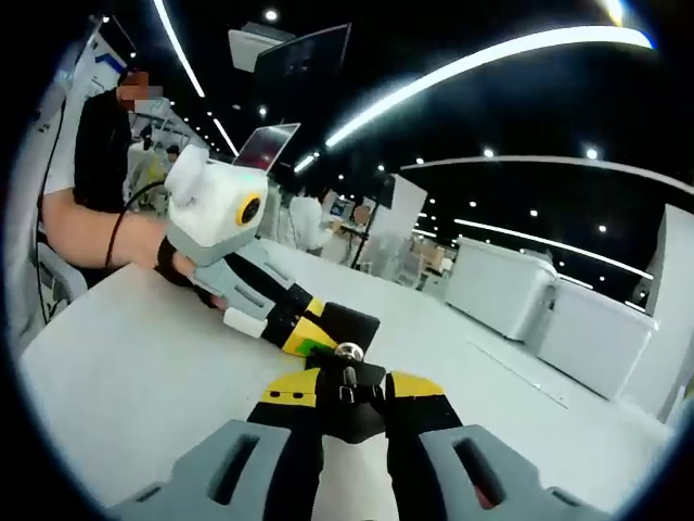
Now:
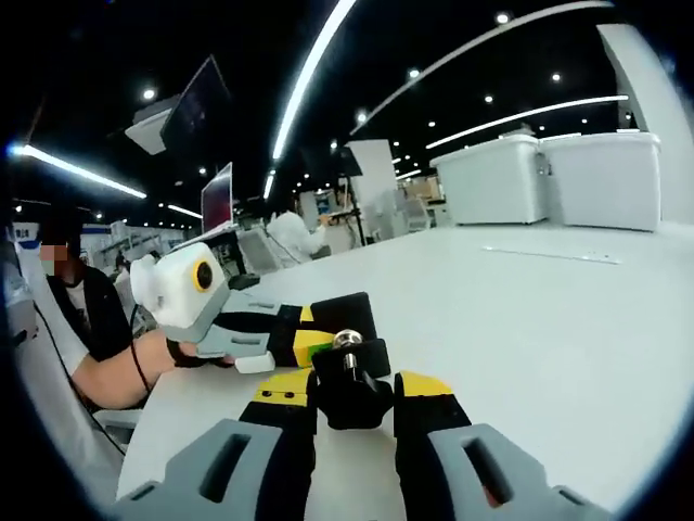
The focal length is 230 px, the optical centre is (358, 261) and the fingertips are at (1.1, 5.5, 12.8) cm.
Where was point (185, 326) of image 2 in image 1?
[202, 244]
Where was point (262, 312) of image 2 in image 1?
[275, 278]
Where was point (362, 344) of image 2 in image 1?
[361, 363]
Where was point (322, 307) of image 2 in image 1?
[338, 311]
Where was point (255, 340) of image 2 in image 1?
[259, 301]
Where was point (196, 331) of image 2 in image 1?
[207, 255]
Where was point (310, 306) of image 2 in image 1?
[326, 303]
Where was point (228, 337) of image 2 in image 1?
[233, 281]
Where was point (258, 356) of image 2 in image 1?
[254, 319]
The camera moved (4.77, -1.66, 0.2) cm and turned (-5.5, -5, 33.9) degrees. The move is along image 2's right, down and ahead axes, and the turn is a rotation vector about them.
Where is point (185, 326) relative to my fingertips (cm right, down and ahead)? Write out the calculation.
In image 1: (202, 244)
Lens distortion: too large to triangulate
Estimated depth ≈ 13.3 cm
Right of the camera ≈ -13.1 cm
Down from the camera ≈ 4.9 cm
From the fingertips = (right, down, depth) - fingertips = (-13.1, 4.9, 13.3) - (1.1, 5.5, 12.8) = (-14.2, -0.6, 0.5) cm
Between the fingers? no
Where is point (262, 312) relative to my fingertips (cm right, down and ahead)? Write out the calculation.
In image 1: (275, 278)
Lens distortion: too large to triangulate
Estimated depth ≈ 19.3 cm
Right of the camera ≈ -8.7 cm
Down from the camera ≈ 4.6 cm
From the fingertips = (right, down, depth) - fingertips = (-8.7, 4.6, 19.3) - (1.1, 5.5, 12.8) = (-9.8, -0.9, 6.5) cm
Between the fingers? no
